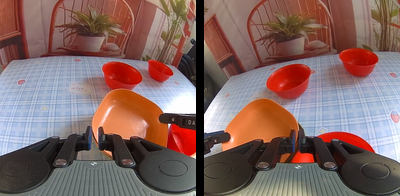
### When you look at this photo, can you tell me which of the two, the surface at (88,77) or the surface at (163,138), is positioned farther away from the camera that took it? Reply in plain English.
That's the surface at (88,77).

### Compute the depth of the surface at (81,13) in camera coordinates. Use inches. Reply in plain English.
Close to 15 in.

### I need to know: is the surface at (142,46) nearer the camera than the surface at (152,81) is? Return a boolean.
false

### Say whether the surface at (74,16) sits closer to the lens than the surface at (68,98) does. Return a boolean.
false

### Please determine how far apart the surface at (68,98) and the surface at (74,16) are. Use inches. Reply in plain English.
Somewhere around 15 in.

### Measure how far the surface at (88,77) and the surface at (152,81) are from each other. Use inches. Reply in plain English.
Somewhere around 9 in.

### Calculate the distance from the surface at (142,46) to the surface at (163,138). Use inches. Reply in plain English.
Roughly 23 in.

